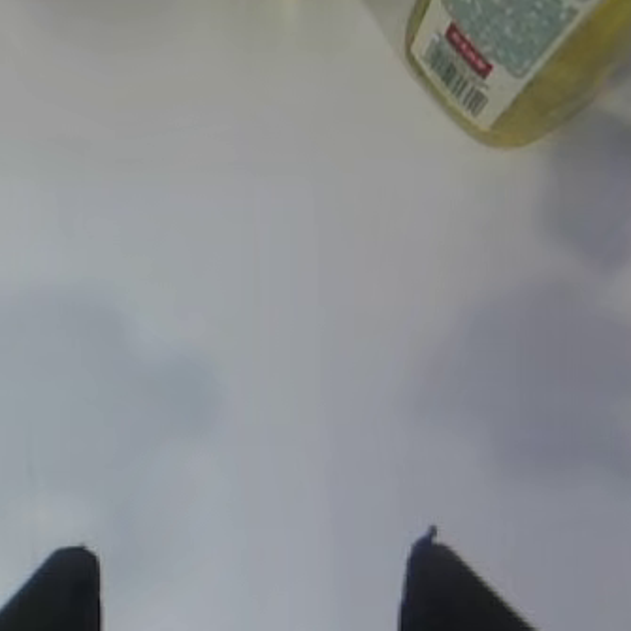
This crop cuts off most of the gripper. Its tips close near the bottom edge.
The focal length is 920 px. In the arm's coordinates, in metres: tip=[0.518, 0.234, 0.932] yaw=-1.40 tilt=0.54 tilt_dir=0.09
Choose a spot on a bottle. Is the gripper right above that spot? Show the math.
Bottle: at (520, 27)
Spot straight below the gripper: (216, 560)
Gap right in the image ≈ 0.077 m
Gap up in the image ≈ 0.142 m
Image right, in the arm's axes = (cos(yaw), sin(yaw)) = (cos(-1.40), sin(-1.40)) = (0.170, -0.985)
Image up, in the arm's axes = (-sin(yaw), cos(yaw)) = (0.985, 0.170)
Move = gap right * image right + gap up * image up = 0.077 * (0.170, -0.985) + 0.142 * (0.985, 0.170) = (0.153, -0.052) m
New position = tip + move = (0.518, 0.234) + (0.153, -0.052) = (0.671, 0.182) m
Length of the move = sqrt(0.153^2 + (-0.052)^2) = 0.162 m
Lined up (within 0.02 m)? 0.162 >= 0.02, so no
